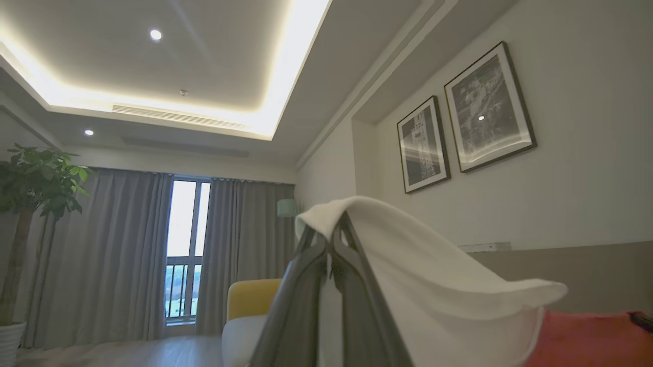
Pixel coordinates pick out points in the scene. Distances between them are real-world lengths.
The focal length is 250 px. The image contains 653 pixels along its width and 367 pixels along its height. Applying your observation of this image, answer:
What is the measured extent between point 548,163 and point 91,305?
164.17 inches

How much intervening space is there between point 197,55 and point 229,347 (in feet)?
7.60

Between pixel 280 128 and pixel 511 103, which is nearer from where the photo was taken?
pixel 511 103

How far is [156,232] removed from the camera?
10.228 ft

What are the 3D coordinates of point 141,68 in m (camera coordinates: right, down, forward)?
(-1.664, -1.131, 2.174)

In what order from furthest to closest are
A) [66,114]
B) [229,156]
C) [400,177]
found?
[229,156]
[66,114]
[400,177]

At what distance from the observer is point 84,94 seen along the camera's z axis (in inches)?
95.78

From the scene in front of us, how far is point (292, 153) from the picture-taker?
3.48 meters

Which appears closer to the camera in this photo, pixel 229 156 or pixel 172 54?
pixel 172 54

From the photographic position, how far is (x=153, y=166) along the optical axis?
323.6 centimetres

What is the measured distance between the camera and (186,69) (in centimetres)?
221.6

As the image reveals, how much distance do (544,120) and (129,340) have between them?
4.09 m

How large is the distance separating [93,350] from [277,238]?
2282 millimetres

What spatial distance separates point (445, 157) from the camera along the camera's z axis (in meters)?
1.59

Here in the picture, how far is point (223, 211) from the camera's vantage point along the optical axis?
11.439ft

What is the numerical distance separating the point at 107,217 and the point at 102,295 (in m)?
0.90

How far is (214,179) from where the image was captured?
3.52 meters

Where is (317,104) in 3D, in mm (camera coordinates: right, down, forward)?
(-85, -885, 2447)

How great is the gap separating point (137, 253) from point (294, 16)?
10.248 ft

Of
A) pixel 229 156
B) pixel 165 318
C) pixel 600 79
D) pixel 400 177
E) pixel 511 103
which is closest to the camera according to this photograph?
pixel 600 79

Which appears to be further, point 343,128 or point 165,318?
point 165,318

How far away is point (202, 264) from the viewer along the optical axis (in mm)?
3216

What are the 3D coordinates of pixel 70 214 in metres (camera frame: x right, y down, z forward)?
(-3.001, 0.244, 2.790)
